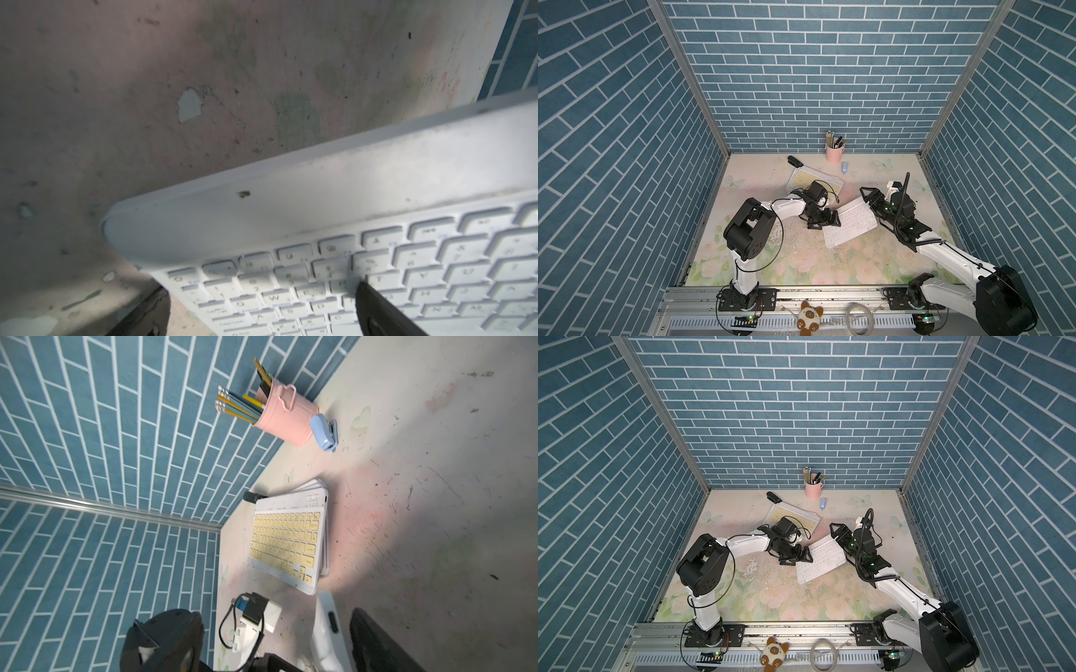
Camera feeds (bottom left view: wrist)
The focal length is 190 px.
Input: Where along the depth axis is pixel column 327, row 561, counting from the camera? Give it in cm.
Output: 29.6 cm
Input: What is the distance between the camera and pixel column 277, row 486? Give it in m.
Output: 0.495 m
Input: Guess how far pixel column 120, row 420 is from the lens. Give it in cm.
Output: 46.0 cm
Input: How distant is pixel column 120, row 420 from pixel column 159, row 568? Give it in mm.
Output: 501 mm
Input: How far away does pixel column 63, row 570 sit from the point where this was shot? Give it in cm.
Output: 59.1 cm
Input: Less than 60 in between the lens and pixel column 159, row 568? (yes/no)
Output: Yes
